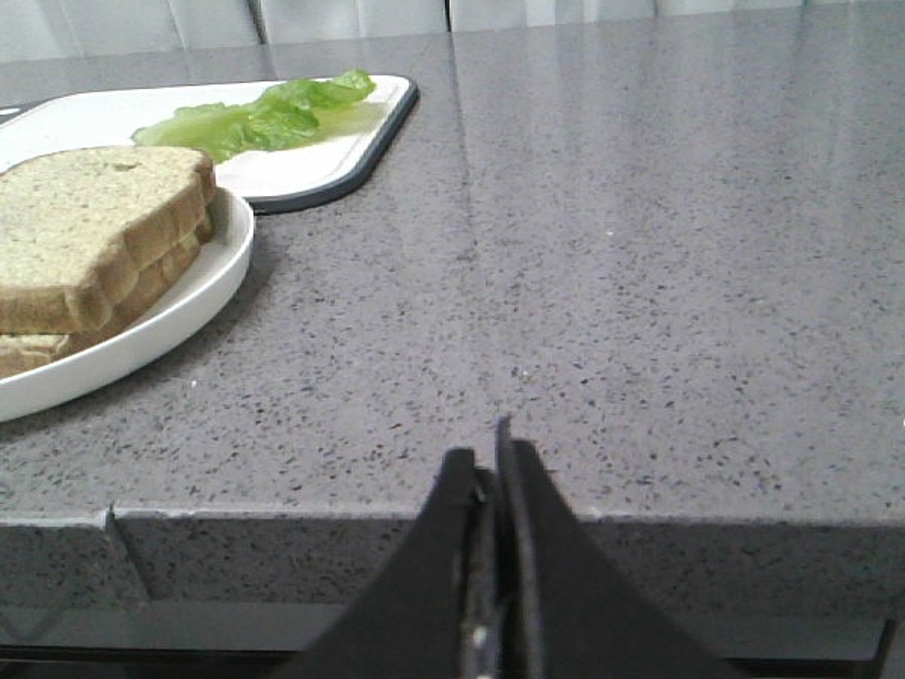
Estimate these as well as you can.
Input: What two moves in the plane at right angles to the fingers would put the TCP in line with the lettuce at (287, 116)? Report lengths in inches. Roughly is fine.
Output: 5 left and 1 up
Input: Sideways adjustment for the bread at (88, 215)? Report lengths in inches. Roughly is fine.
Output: 6 left
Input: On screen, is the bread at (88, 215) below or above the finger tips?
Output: above
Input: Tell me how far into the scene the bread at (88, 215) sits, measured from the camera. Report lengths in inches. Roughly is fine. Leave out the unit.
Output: 12
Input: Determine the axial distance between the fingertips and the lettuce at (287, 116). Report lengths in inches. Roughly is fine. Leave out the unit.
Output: 14
